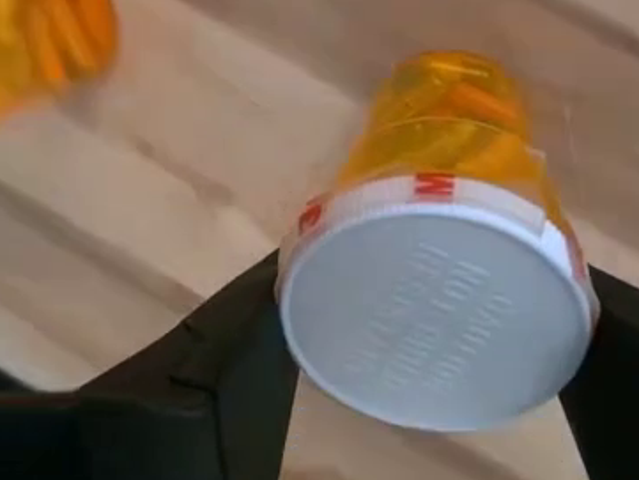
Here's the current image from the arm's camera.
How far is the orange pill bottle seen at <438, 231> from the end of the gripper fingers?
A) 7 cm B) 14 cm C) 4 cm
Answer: C
